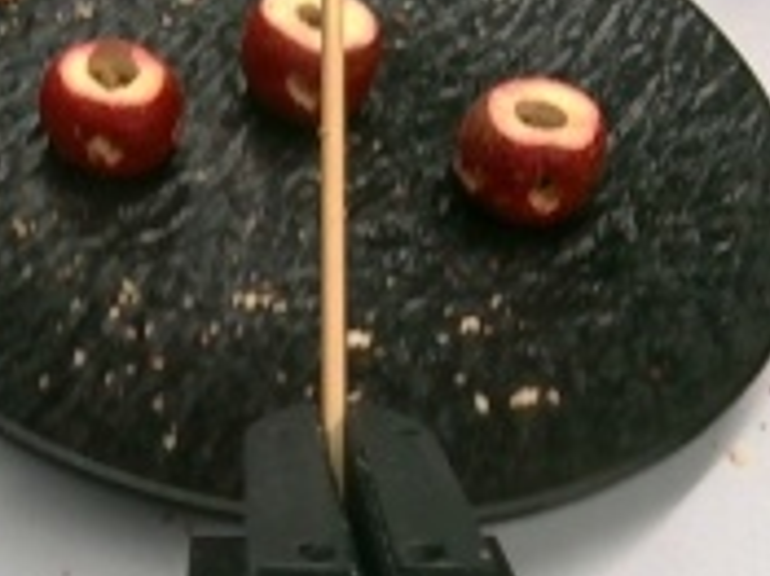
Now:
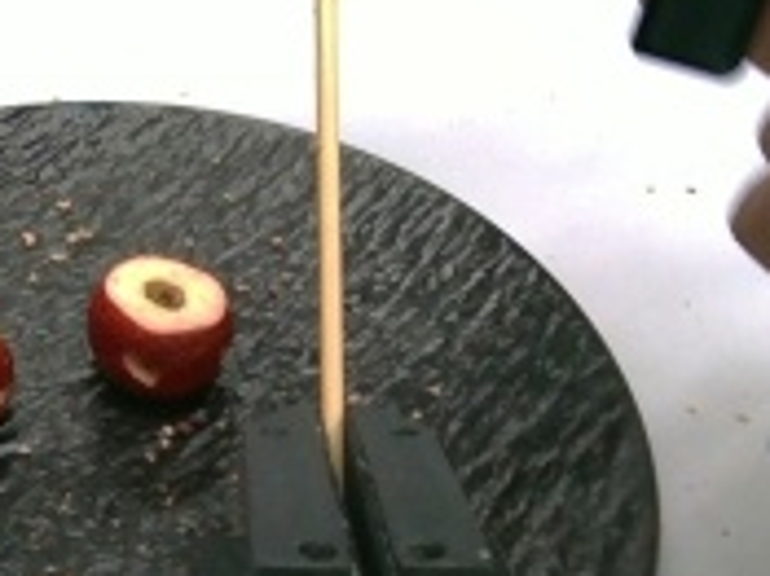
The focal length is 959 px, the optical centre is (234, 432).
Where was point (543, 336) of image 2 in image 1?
[669, 40]
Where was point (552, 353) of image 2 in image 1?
[679, 54]
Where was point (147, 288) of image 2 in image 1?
[299, 12]
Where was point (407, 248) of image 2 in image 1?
out of view
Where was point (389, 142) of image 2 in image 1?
out of view
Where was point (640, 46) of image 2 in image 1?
out of view
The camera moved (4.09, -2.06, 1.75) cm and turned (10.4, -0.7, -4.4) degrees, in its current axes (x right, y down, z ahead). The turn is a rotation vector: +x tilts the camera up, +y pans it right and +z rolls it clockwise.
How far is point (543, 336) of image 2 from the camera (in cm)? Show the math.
Same point in image 1: (669, 40)
Lens distortion: small
With the camera's turn undone = (669, 40) rotated by (-10.4, 0.7, 4.4) degrees = (681, 262)
Disparity in x = 681 - 543 = 138 px
Pixels from centre = 681 - 234 = 447 px
Depth = (focal length * move right - pixels from centre * move ahead) / disparity = (959 * 4.09 - 447 * 1.75) / 138 = (3922.31 - 782.25) / 138 = 3140.06 / 138 = 22.8 cm
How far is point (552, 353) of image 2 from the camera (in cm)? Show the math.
Same point in image 1: (679, 54)
Lens distortion: small
With the camera's turn undone = (679, 54) rotated by (-10.4, 0.7, 4.4) degrees = (691, 275)
Disparity in x = 691 - 552 = 139 px
Pixels from centre = 691 - 234 = 457 px
Depth = (focal length * move right - pixels from centre * move ahead) / disparity = (959 * 4.09 - 457 * 1.75) / 139 = (3922.31 - 799.75) / 139 = 3122.56 / 139 = 22.5 cm
